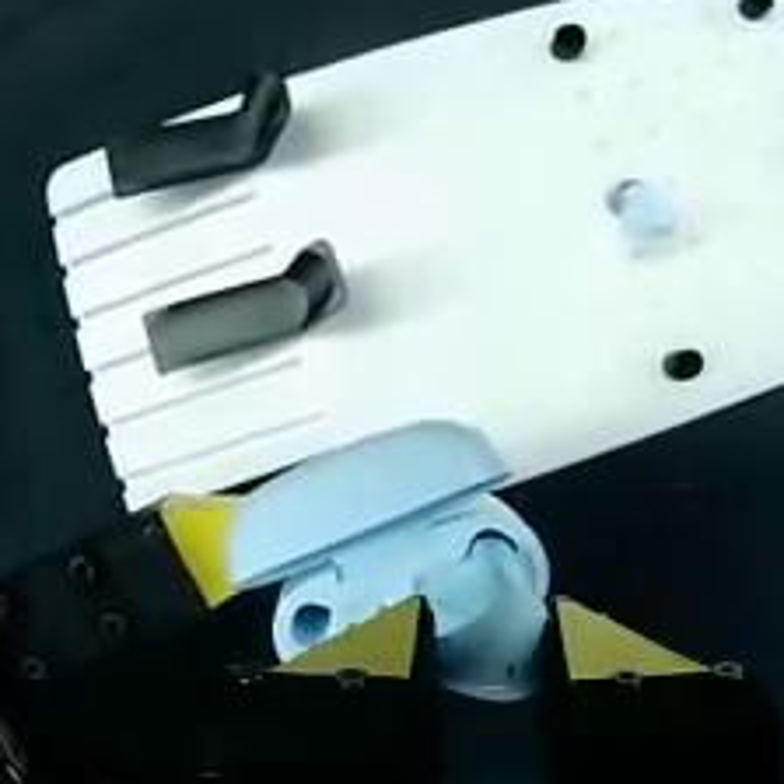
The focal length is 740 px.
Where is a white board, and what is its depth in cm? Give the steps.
Location: (512, 134)
Opposite edges: (398, 46), (540, 474)
Apparent size = √((540 - 398)² + (474 - 46)²) = 451 px
Physical size ≈ 15.9 cm
Depth = focal length · physical size / apparent size = 740 · 15.9 / 451 = 26.1 cm
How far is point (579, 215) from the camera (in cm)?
25.2
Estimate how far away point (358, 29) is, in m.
0.259
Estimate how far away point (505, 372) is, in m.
0.248
